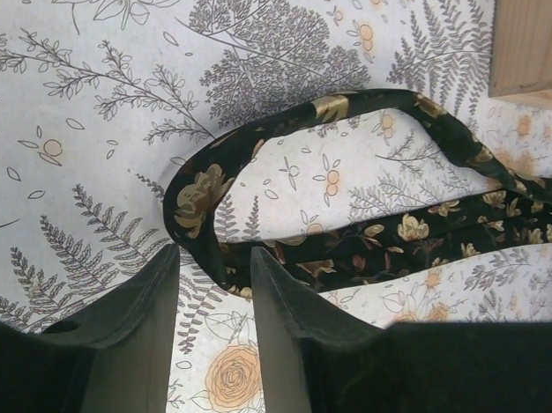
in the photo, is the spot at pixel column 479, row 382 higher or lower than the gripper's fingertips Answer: lower
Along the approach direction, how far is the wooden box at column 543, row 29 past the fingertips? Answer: 0.196 m
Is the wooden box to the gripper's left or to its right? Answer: right
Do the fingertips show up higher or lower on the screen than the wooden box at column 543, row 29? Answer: lower
